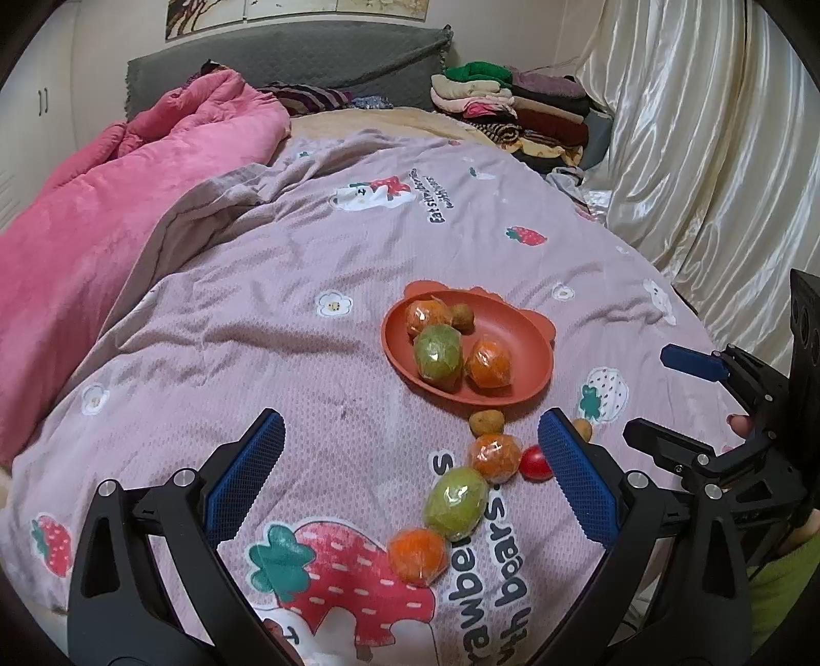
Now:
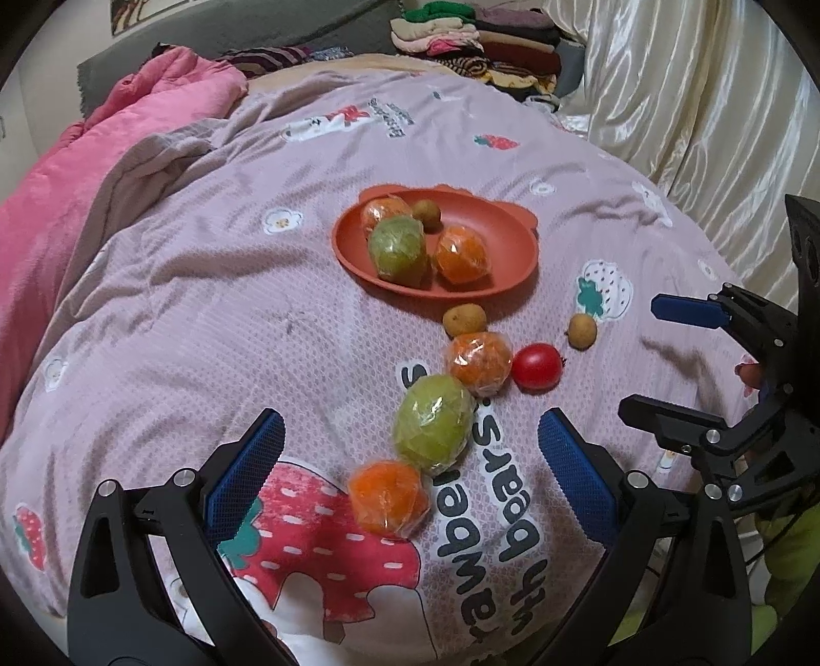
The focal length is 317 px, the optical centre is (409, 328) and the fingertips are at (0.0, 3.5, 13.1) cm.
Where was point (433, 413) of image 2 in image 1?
[460, 497]
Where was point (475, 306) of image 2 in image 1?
[497, 412]
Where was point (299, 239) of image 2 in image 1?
[351, 328]
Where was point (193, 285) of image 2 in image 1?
[248, 351]
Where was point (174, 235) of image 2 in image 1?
[228, 295]
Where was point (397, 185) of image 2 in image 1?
[438, 283]
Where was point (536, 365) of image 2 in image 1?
[539, 461]
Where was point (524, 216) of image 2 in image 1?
[545, 328]
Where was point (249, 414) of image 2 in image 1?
[309, 483]
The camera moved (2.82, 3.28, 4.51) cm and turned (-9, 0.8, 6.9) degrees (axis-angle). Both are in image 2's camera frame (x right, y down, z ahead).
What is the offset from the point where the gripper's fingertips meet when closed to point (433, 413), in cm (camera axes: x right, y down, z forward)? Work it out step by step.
Match in image 1: (460, 497)
Lens distortion: too large to triangulate
Estimated depth ~ 14.3 cm
Right of the camera ~ 1.1 cm
Down from the camera ~ 4.0 cm
Offset = (right, down, depth) - fingertips = (1.1, 4.0, 14.3) - (0.0, 3.5, 13.1) = (1.1, 0.5, 1.2) cm
Between the fingers? maybe
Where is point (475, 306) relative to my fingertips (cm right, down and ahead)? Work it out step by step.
Match in image 1: (497, 412)
Lens distortion: too large to triangulate
Estimated depth ~ 19.1 cm
Right of the camera = (x - centre x) * depth / focal length = (475 - 409) * 19.1 / 317 = 4.0 cm
Down from the camera = (y - centre y) * depth / focal length = (306 - 328) * 19.1 / 317 = -1.3 cm
Offset = (right, down, depth) - fingertips = (4.0, -1.3, 19.1) - (0.0, 3.5, 13.1) = (4.0, -4.8, 6.0) cm
Between the fingers? no
